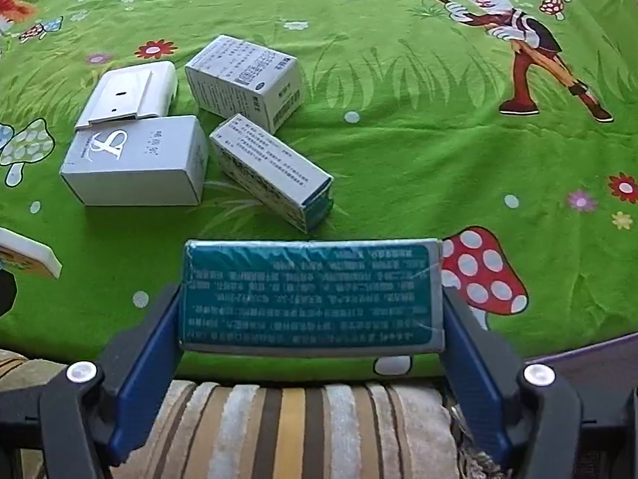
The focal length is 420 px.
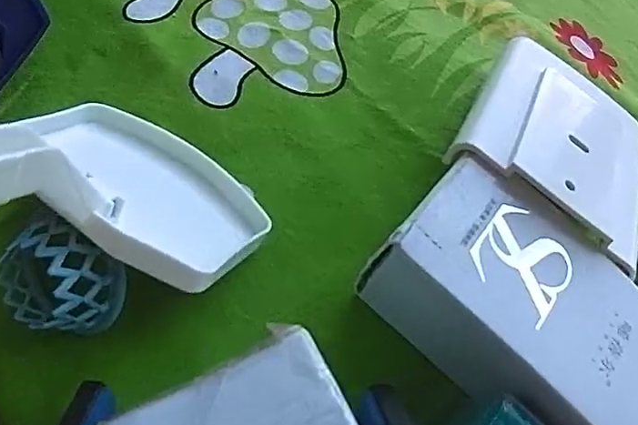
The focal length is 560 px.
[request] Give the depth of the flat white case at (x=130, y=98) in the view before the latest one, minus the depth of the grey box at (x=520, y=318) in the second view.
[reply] 135 mm.
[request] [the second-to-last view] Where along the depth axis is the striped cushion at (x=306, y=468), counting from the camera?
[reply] 127 mm.
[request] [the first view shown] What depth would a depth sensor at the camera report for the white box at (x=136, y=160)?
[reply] 220 mm.
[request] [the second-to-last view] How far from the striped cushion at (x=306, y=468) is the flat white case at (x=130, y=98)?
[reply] 232 mm.
